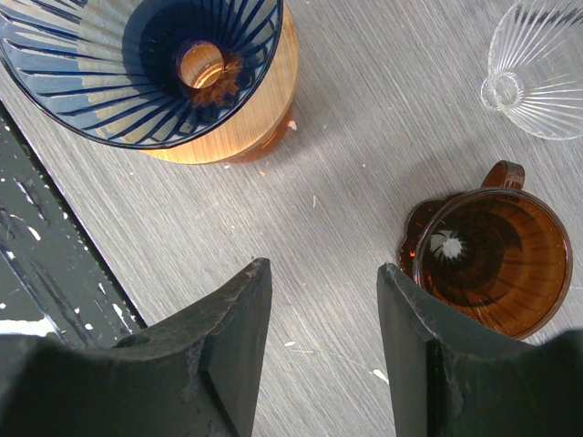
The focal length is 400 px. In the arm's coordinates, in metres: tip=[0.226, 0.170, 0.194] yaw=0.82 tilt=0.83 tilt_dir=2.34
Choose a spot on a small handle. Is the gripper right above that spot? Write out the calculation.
Small handle: pixel (506, 173)
Going straight down, the gripper lands at: (315, 234)
Error right in the picture ≈ 0.127 m
Error up in the picture ≈ 0.046 m
Picture right, in the arm's axes = (cos(yaw), sin(yaw)) = (cos(0.82), sin(0.82)) = (0.682, 0.731)
Picture up, in the arm's axes = (-sin(yaw), cos(yaw)) = (-0.731, 0.682)
Move = error right * picture right + error up * picture up = 0.127 * (0.682, 0.731) + 0.046 * (-0.731, 0.682) = (0.053, 0.124) m
New position = tip + move = (0.226, 0.170) + (0.053, 0.124) = (0.279, 0.294) m
Length of the move = sqrt(0.053^2 + 0.124^2) = 0.135 m
Lined up (within 0.02 m)? 0.135 >= 0.02, so no
